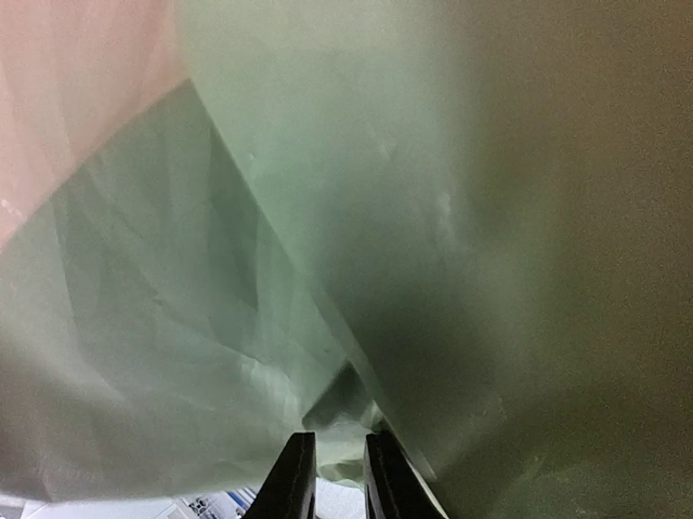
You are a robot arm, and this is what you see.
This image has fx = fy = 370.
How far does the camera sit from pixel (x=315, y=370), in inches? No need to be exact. 4 inches.
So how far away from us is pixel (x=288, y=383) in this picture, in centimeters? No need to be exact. 11 centimeters.
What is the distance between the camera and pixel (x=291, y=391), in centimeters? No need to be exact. 12 centimeters.
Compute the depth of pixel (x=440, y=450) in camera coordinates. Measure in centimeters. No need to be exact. 8 centimeters.
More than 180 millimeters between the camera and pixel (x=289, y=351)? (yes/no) No.
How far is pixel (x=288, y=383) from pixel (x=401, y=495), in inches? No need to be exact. 2 inches.
